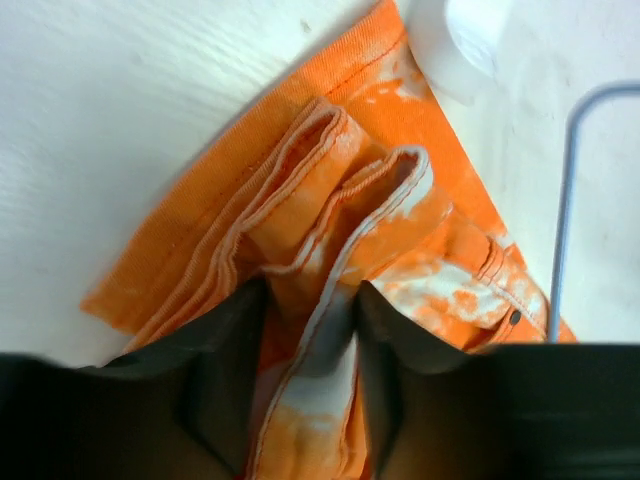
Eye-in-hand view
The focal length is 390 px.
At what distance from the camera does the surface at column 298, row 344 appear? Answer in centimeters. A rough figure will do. About 13 cm from the camera.
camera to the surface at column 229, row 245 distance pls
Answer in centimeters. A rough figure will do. About 12 cm.
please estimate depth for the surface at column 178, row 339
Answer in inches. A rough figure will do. Roughly 3 in from the viewpoint.
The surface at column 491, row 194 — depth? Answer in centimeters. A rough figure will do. Estimated at 20 cm.
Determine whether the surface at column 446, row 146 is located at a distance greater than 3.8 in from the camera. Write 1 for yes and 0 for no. 1
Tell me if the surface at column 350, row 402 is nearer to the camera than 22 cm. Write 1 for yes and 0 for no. 1
